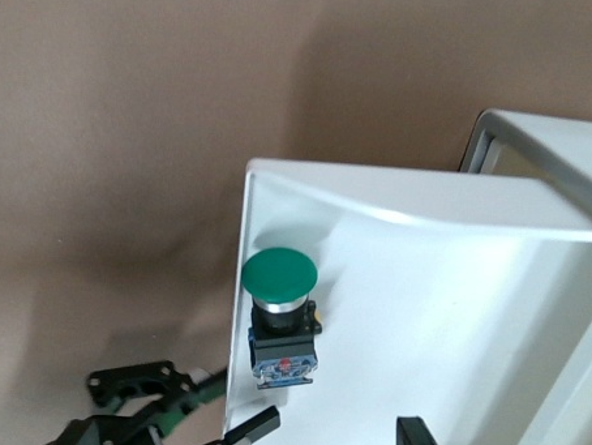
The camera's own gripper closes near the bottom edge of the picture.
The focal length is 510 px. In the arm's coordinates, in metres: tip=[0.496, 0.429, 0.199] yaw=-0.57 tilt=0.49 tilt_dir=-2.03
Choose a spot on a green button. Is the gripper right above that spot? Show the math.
Green button: at (279, 274)
Spot straight below the gripper: (242, 232)
Error right in the picture ~ 0.018 m
Error up in the picture ~ -0.015 m
Picture right, in the arm's axes = (cos(yaw), sin(yaw)) = (cos(-0.57), sin(-0.57)) = (0.842, -0.540)
Picture up, in the arm's axes = (-sin(yaw), cos(yaw)) = (0.540, 0.842)
Move = error right * picture right + error up * picture up = 0.018 * (0.842, -0.540) + (-0.015) * (0.540, 0.842) = (0.007, -0.022) m
New position = tip + move = (0.496, 0.429) + (0.007, -0.022) = (0.503, 0.407) m
Distance to move = sqrt(0.007**2 + (-0.022)**2) = 0.023 m
Lined up (within 0.02 m)? 0.023 >= 0.02, so no
